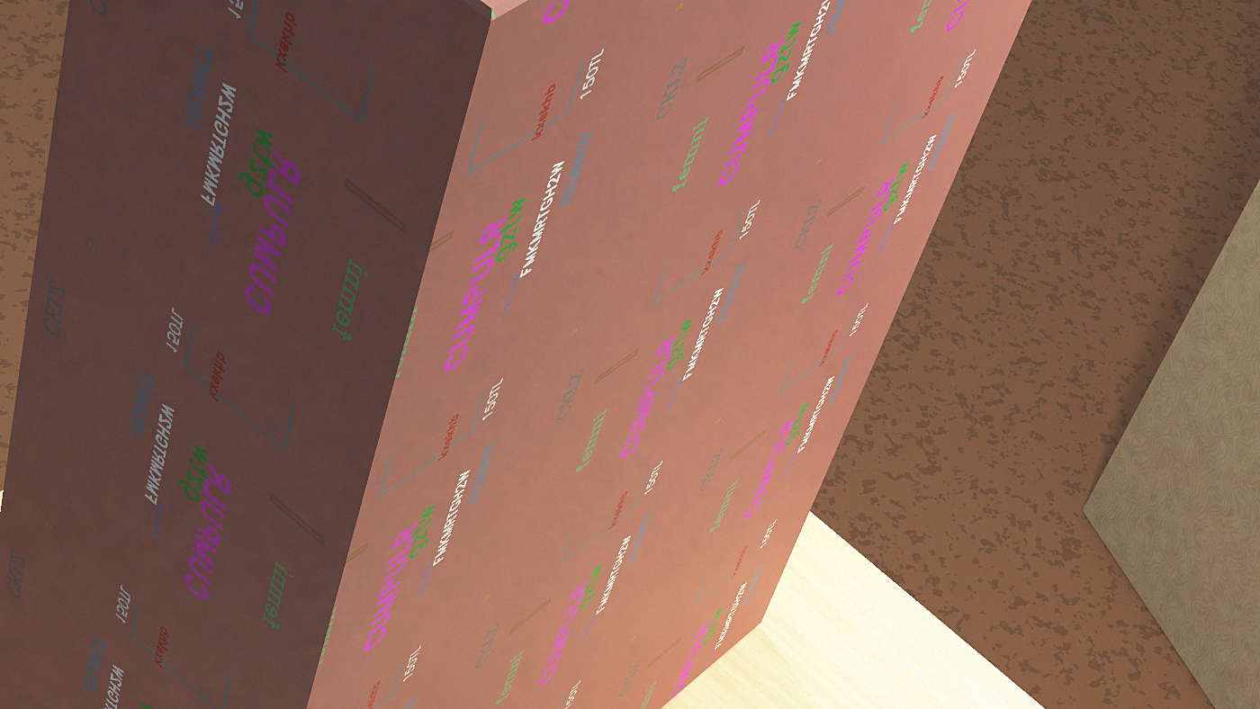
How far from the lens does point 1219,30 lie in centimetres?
327.6

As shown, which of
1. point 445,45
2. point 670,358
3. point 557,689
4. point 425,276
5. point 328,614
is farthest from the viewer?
point 557,689

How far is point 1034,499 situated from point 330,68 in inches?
94.17

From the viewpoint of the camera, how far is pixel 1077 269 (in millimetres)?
2927

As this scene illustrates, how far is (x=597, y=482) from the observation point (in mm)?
438

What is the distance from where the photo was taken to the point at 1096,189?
3.024 metres

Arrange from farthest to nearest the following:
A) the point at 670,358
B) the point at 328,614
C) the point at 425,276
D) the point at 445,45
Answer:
the point at 670,358
the point at 328,614
the point at 425,276
the point at 445,45

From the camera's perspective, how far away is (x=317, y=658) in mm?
391

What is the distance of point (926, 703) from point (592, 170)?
0.775 ft

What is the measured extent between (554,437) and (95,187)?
0.251 feet

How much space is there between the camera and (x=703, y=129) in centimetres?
38.3

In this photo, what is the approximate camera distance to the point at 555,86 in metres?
0.337

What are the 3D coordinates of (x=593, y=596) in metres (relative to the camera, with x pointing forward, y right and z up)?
(0.473, -0.006, -0.039)

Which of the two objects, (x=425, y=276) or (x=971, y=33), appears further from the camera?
(x=971, y=33)

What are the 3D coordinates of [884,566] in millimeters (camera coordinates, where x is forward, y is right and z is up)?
(2581, 226, -188)

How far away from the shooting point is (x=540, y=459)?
412mm

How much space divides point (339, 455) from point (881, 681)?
0.747ft

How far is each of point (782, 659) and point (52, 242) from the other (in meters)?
0.224

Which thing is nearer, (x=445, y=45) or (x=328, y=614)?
(x=445, y=45)

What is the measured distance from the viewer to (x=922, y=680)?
1.882 feet

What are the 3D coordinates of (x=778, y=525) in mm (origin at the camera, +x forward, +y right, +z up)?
(538, 28, -32)

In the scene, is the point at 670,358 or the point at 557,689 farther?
the point at 557,689

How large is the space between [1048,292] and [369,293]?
101.71 inches
